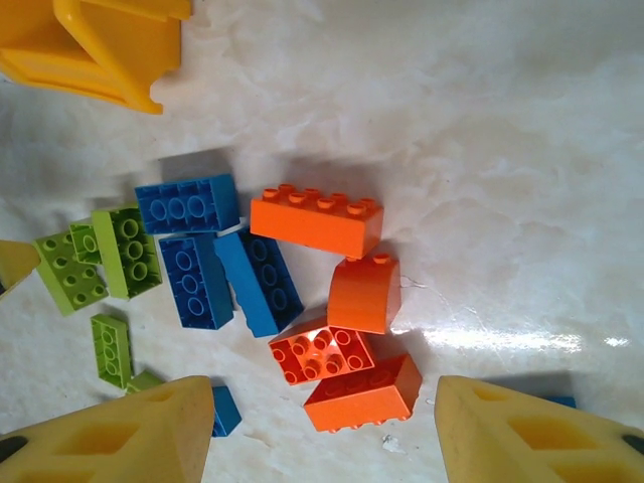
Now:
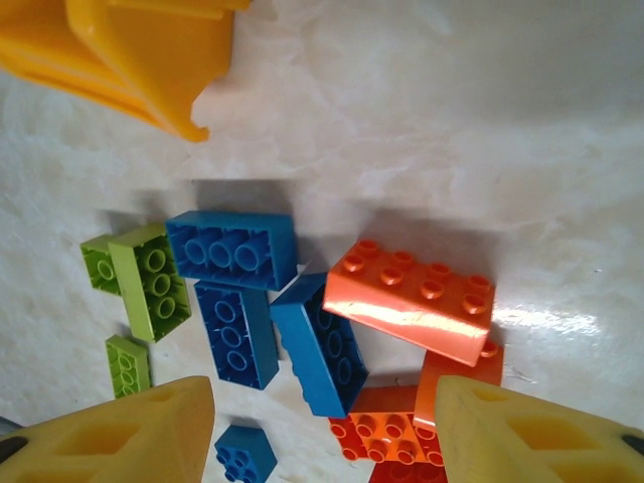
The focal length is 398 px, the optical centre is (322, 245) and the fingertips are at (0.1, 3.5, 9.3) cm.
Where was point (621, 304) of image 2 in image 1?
[469, 205]
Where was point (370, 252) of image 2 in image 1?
[287, 188]
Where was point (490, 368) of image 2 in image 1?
[386, 276]
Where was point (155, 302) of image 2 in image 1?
[129, 264]
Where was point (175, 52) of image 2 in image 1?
[134, 43]
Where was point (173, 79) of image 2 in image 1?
[135, 66]
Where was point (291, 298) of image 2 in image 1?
[230, 234]
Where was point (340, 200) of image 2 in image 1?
[266, 156]
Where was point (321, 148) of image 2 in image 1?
[249, 117]
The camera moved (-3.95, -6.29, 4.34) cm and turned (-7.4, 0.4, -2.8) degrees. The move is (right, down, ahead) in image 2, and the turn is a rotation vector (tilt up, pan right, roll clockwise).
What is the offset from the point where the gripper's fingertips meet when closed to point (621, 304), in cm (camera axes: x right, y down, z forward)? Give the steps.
In image 1: (469, 205)
Lens distortion: small
Corrected for the turn = (469, 205) rotated by (7.4, -0.4, 2.8) degrees = (472, 160)
Shift in x = 472 − 621 = -149 px
Pixels from centre = 472 − 322 = 150 px
Depth = (focal length × move right − pixels from centre × move ahead) / shift = (398 × (-3.95) − 150 × 4.34) / (-149) = (-1572.1 − 651) / (-149) = -2223.1 / (-149) = 14.9 cm
Right of the camera ≈ 11.4 cm
Down from the camera ≈ 2.2 cm
Offset = (right, down, depth) − fingertips = (11.4, 2.2, 14.9) − (0.1, 3.5, 9.3) = (11.3, -1.3, 5.6) cm
Would the fingertips close on that exact spot? no
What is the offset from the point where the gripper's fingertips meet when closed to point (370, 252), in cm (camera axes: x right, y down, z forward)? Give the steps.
In image 1: (287, 188)
Lens distortion: small
Corrected for the turn = (287, 188) rotated by (7.4, -0.4, 2.8) degrees = (287, 132)
Shift in y = 132 − 252 = -120 px
Pixels from centre = 132 − 245 = -113 px
Depth = (focal length × move down − pixels from centre × move ahead) / shift = (398 × (-6.29) − (-113) × 4.34) / (-120) = (-2503.42 − (-490.42)) / (-120) = -2013 / (-120) = 16.8 cm
Right of the camera = (x − centre x) × depth / focal length = (370 − 322) × 16.8 / 398 = 2.0 cm
Down from the camera = (y − centre y) × depth / focal length = (252 − 245) × 16.8 / 398 = 0.3 cm
Offset = (right, down, depth) − fingertips = (2.0, 0.3, 16.8) − (0.1, 3.5, 9.3) = (1.9, -3.2, 7.5) cm
Would the fingertips close on that exact spot? no
